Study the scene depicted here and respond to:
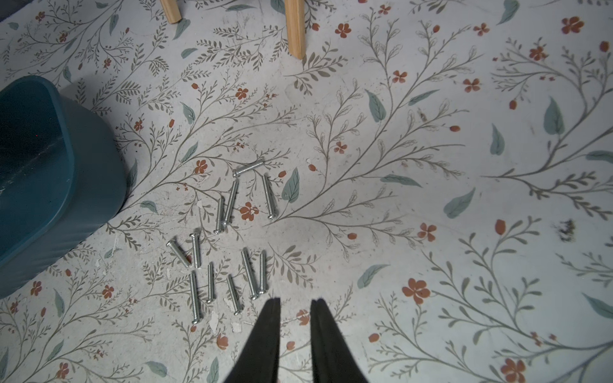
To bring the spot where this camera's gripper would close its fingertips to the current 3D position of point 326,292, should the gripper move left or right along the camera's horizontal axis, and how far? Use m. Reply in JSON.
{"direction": "right", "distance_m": 0.026}

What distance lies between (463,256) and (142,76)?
0.410 m

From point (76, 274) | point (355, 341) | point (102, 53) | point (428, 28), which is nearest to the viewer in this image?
point (355, 341)

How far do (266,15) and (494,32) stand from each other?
241 millimetres

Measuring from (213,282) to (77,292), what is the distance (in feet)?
0.569

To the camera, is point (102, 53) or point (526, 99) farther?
point (102, 53)

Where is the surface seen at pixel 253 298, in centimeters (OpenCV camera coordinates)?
(-4.0, 9.6, 20.0)

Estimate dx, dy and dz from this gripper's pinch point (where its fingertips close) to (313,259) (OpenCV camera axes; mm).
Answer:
(14, 12, 107)

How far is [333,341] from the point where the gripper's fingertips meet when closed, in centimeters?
2.8

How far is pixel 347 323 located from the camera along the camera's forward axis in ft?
0.615

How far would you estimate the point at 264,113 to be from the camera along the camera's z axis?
23.9 cm

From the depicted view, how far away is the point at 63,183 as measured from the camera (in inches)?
10.89

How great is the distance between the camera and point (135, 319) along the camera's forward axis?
0.745ft

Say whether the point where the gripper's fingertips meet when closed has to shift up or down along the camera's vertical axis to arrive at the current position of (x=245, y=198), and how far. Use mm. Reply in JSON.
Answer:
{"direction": "up", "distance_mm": 40}

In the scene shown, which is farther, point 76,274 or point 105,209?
point 76,274

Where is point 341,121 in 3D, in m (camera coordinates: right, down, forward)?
(0.045, -0.063, 0.220)

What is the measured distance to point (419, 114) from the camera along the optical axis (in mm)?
206

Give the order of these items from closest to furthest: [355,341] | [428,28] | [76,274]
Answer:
[355,341]
[428,28]
[76,274]

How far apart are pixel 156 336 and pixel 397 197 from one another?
0.893 ft

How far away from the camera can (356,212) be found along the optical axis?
0.661 feet

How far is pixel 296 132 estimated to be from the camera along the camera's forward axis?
228 millimetres

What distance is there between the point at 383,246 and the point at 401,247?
1.5 cm

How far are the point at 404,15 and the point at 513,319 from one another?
277 mm

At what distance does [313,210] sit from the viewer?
0.210m

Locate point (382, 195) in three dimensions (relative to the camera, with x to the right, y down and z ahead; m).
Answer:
(0.079, 0.007, 0.200)

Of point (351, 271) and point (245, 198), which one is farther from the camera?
point (245, 198)

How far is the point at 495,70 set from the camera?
199mm
